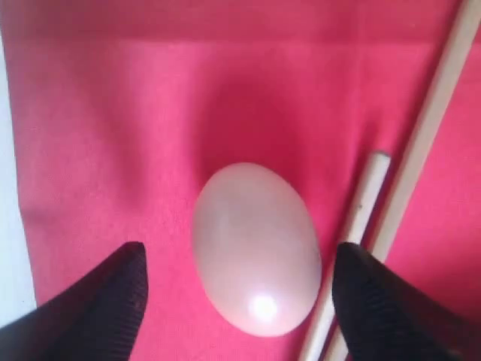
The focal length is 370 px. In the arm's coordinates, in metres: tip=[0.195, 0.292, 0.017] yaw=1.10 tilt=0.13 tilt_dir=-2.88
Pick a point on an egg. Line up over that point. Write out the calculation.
Egg: at (255, 248)
Spot straight below the gripper: (243, 269)
Gap right in the image ≈ 0.004 m
Gap up in the image ≈ 0.011 m
Image right, in the arm's axes = (cos(yaw), sin(yaw)) = (cos(1.10), sin(1.10)) = (0.454, 0.891)
Image up, in the arm's axes = (-sin(yaw), cos(yaw)) = (-0.891, 0.454)
Move = gap right * image right + gap up * image up = 0.004 * (0.454, 0.891) + 0.011 * (-0.891, 0.454) = (-0.008, 0.009) m
Goal = tip + move = (0.195, 0.292) + (-0.008, 0.009) = (0.187, 0.301) m
Length of the move = sqrt((-0.008)^2 + 0.009^2) = 0.012 m
Already lined up (within 0.02 m)? 0.012 < 0.02, so yes
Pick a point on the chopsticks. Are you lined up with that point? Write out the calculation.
Chopsticks: at (422, 150)
Spot straight below the gripper: (243, 269)
Gap right in the image ≈ 0.060 m
Gap up in the image ≈ 0.036 m
Image right, in the arm's axes = (cos(yaw), sin(yaw)) = (cos(1.10), sin(1.10)) = (0.454, 0.891)
Image up, in the arm's axes = (-sin(yaw), cos(yaw)) = (-0.891, 0.454)
Move = gap right * image right + gap up * image up = 0.060 * (0.454, 0.891) + 0.036 * (-0.891, 0.454) = (-0.005, 0.070) m
Goal = tip + move = (0.195, 0.292) + (-0.005, 0.070) = (0.190, 0.362) m
Length of the move = sqrt((-0.005)^2 + 0.070^2) = 0.070 m
Lined up (within 0.02 m)? 0.070 >= 0.02, so no
